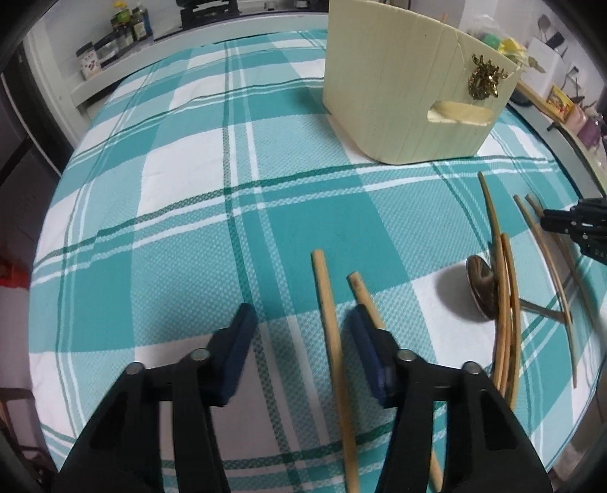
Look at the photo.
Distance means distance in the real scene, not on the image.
Question: Calculate the distance from pixel (286, 398) to pixel (494, 295).
Answer: approx. 5.7 in

Question: Estimate how far from the lens pixel (142, 158) is.
Answer: approx. 6.9 in

Question: does pixel (353, 261) sit closer to the lens than pixel (286, 398) does
True or false?
Answer: false

Question: Camera distance of pixel (445, 77)?
Answer: approx. 3.8 in

Question: How far back from the lens is pixel (436, 358)?
Answer: approx. 4.3 in

Question: Report the depth value at pixel (494, 295).
Answer: approx. 4.6 in

Question: Along the viewing direction, how far away is pixel (294, 348)?
Answer: approx. 4.5 in

Question: Distance between pixel (142, 158) and pixel (353, 261) please
Answer: approx. 8.4 in

